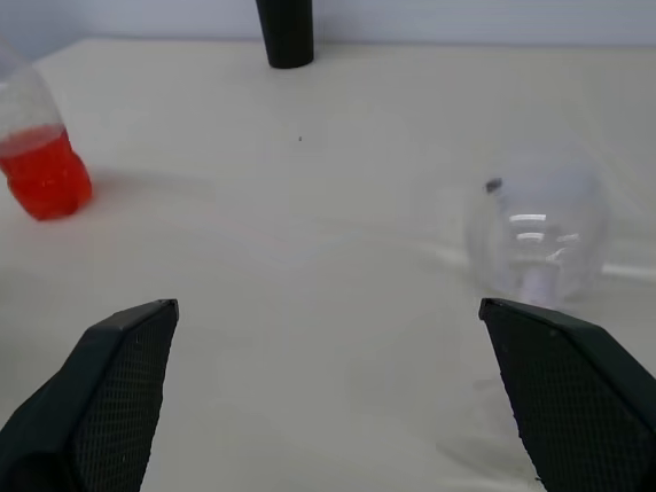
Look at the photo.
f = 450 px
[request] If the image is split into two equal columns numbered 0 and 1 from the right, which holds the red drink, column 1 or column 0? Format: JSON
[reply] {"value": "column 1"}
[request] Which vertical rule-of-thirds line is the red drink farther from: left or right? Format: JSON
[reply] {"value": "right"}
